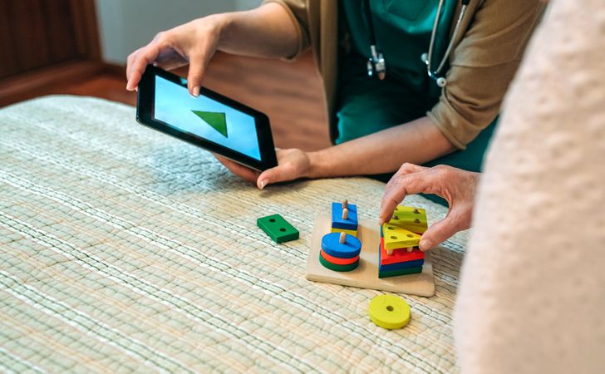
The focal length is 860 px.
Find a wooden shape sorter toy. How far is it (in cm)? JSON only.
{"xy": [367, 263], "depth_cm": 100.2}
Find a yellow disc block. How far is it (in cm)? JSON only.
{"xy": [389, 312], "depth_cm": 91.8}
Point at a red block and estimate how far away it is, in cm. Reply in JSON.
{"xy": [399, 255], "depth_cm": 97.7}
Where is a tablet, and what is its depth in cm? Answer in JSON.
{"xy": [204, 120], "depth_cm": 116.8}
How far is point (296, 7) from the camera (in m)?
1.406
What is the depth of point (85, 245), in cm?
99.3
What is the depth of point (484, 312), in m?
0.688
